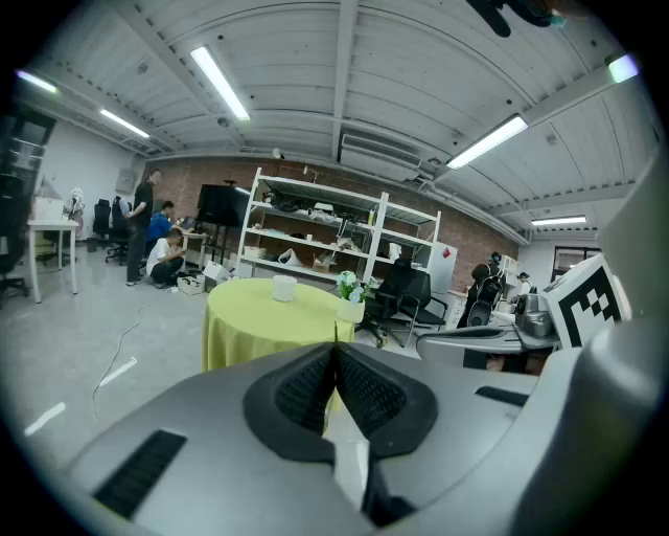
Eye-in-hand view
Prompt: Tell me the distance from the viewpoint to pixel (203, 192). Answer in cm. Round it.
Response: Approx. 248cm

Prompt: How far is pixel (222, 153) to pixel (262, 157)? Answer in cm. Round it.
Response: Approx. 105cm

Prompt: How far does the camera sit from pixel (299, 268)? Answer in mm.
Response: Approx. 2443mm

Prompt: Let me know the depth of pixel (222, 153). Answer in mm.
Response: Approx. 2729mm

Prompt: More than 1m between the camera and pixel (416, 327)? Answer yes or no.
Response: Yes

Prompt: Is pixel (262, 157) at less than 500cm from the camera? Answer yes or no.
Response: Yes

